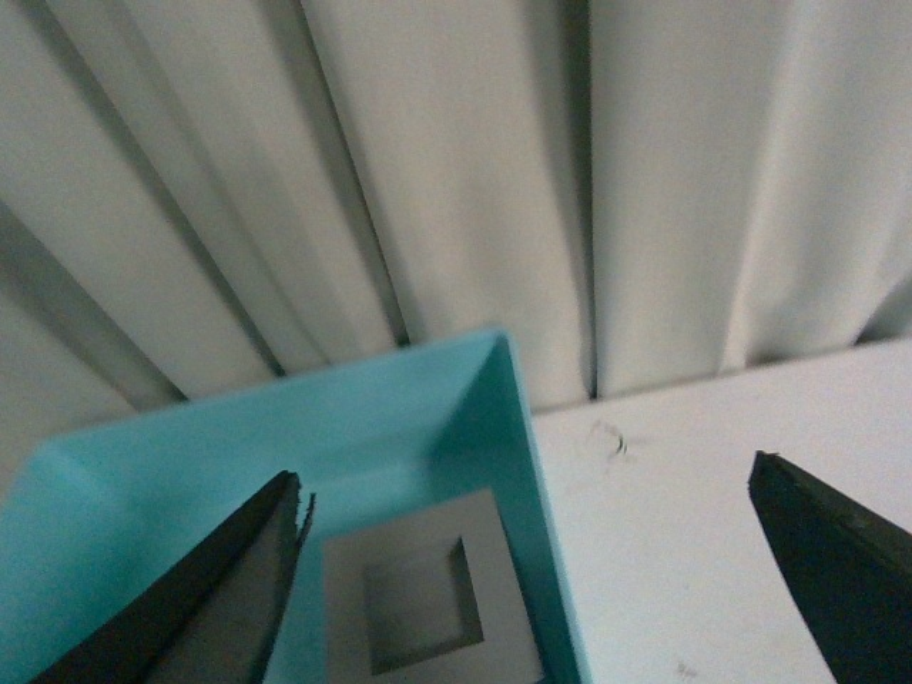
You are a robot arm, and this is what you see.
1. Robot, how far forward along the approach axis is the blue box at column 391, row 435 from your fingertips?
about 23.3 cm
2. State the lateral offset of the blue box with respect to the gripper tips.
5.4 cm left
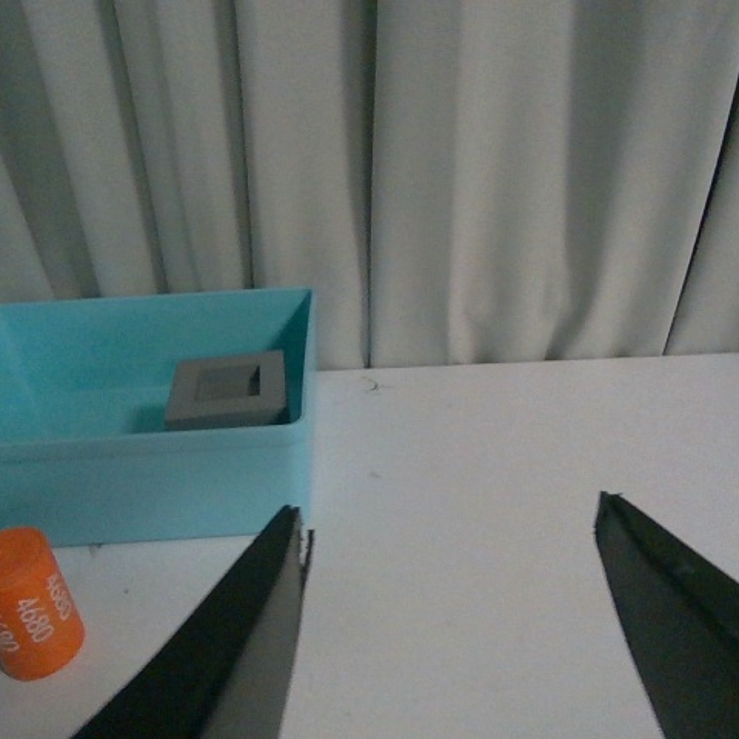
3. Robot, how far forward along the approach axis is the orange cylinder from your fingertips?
about 15.1 cm
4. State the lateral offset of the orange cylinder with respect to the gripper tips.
20.4 cm left
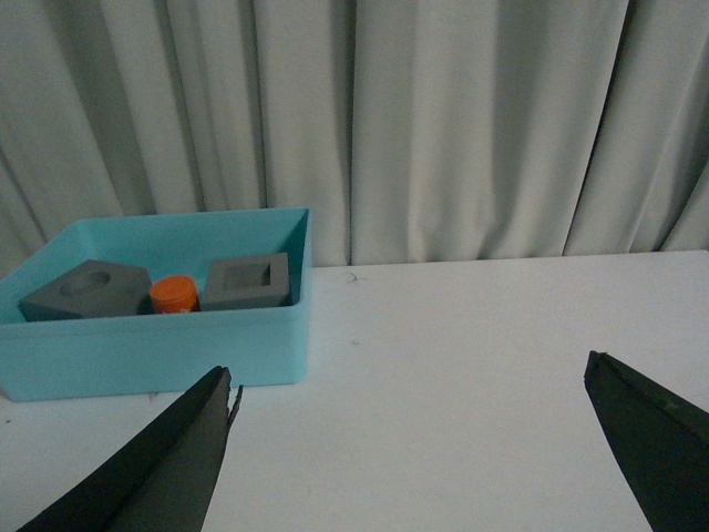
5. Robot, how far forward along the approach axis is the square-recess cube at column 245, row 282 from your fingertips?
about 33.8 cm
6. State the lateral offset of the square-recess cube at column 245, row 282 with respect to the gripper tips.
13.0 cm left
